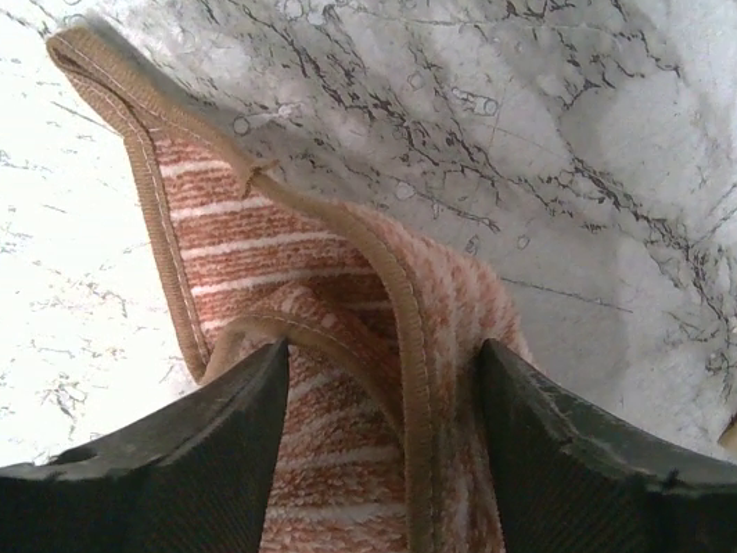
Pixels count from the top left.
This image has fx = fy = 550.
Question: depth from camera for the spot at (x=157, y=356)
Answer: 18.1 cm

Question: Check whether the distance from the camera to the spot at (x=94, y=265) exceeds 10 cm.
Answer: Yes

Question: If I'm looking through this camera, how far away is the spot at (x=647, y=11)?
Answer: 18.8 cm

